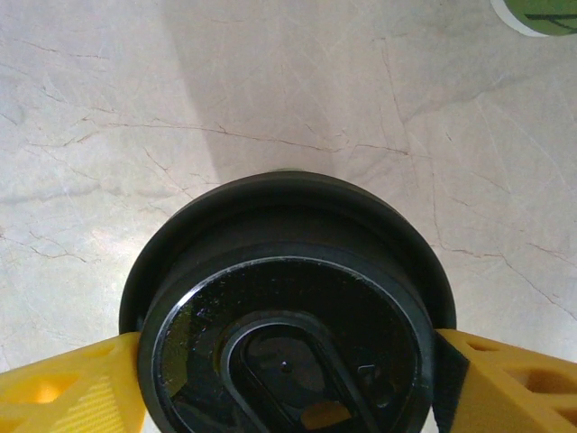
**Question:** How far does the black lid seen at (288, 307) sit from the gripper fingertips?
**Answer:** ~0.020 m.

